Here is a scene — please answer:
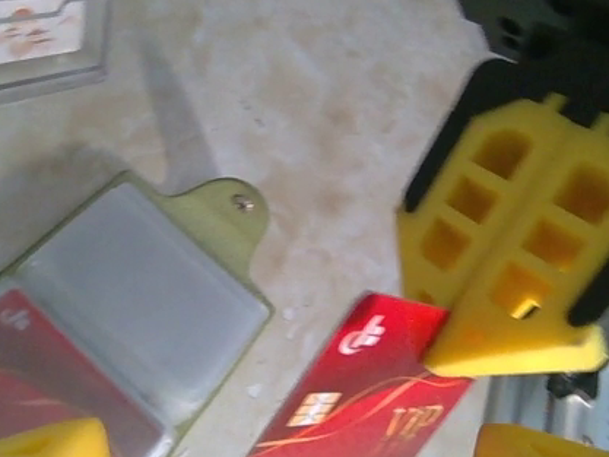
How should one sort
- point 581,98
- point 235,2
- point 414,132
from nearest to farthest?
1. point 581,98
2. point 235,2
3. point 414,132

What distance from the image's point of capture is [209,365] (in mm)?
266

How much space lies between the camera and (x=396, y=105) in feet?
1.427

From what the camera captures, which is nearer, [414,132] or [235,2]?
[235,2]

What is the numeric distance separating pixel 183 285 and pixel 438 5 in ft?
1.295

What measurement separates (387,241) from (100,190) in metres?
0.181

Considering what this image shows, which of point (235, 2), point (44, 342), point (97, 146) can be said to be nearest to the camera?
point (44, 342)

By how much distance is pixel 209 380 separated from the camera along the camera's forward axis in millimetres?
265

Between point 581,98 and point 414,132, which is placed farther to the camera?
point 414,132

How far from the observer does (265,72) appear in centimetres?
37.4

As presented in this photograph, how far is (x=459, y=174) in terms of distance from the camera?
0.418 ft

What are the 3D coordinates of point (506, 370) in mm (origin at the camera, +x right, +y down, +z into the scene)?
(43, 30, 124)

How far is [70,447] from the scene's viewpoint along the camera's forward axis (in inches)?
3.08

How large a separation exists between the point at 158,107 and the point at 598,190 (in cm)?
25.3

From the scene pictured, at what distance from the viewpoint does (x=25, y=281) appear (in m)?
0.230

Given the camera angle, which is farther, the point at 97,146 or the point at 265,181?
the point at 265,181

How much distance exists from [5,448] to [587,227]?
0.345 ft

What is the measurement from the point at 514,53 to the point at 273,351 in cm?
19.2

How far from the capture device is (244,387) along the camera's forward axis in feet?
0.907

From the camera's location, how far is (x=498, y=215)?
0.397ft

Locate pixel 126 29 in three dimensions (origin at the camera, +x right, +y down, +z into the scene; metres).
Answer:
(-0.102, -0.113, 0.326)

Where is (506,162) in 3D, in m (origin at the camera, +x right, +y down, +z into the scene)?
(0.044, -0.014, 0.127)

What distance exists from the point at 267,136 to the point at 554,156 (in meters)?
0.251
